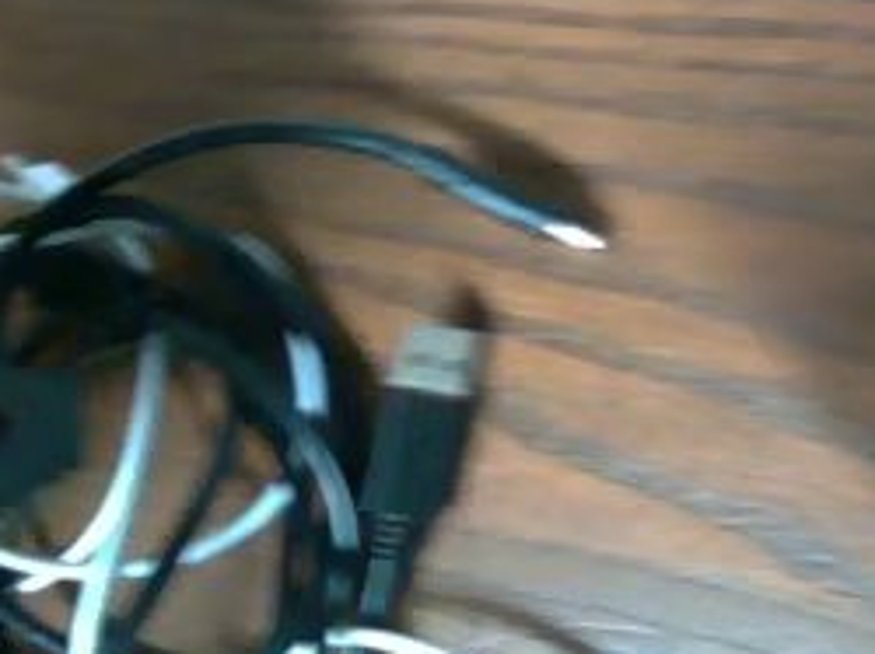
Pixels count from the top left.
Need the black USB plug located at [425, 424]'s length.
5.3 centimeters
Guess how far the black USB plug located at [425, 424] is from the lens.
19.5 centimeters
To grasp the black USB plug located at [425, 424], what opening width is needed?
1.5 centimeters
